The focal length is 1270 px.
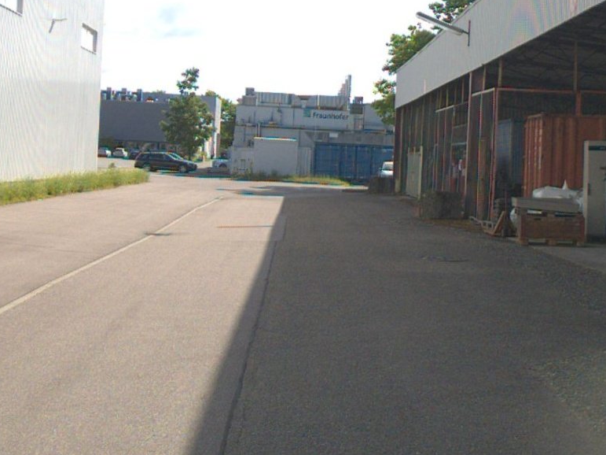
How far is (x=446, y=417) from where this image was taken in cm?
765

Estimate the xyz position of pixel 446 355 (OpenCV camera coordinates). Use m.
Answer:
(1.14, 0.96, 10.20)

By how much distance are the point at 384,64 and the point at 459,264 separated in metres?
53.3

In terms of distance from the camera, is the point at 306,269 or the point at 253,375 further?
the point at 306,269

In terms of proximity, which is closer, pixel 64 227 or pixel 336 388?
pixel 336 388

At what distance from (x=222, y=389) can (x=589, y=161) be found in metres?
18.2

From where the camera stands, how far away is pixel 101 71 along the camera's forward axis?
60841 mm

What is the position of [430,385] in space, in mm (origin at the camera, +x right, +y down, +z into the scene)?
(869, 1029, 8787)

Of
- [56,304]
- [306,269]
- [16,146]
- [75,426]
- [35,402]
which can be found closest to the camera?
[75,426]

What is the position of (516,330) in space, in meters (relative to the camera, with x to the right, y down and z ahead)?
(1.97, 0.90, 11.82)

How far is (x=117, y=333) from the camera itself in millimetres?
11067

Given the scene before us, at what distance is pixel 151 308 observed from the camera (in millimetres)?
12947

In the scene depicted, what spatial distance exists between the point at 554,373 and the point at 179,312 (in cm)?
438

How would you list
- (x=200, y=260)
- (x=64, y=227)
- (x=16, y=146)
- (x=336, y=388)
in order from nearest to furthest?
(x=336, y=388) < (x=200, y=260) < (x=64, y=227) < (x=16, y=146)

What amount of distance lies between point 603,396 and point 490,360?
1.58m

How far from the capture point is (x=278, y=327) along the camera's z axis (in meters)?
11.7

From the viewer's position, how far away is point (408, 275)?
671 inches

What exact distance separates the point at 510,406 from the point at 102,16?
54.4 meters

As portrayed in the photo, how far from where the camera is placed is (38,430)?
23.5ft

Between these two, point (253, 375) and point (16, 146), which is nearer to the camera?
point (253, 375)

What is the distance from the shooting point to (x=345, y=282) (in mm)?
15780

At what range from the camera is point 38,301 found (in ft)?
43.7

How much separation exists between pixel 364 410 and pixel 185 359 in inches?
89.2
